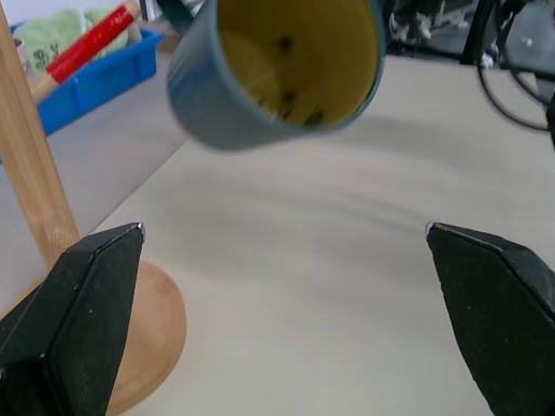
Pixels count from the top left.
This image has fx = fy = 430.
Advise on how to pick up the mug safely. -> Grip the mug firmly around its body or by its handle, and keep it steady so it doesn't slip or knock the wooden stand.
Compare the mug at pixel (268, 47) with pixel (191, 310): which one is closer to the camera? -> The mug at pixel (268, 47).
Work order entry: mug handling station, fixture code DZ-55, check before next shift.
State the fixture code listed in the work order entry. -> The fixture code is DZ-55.
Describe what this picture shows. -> A mug with a yellow interior is tilted above a pale tabletop between two dark gripper fingers, with a round wooden base and upright at the left, a blue bin behind it, and black cables in the background.
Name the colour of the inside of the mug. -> Yellow, with dark marks
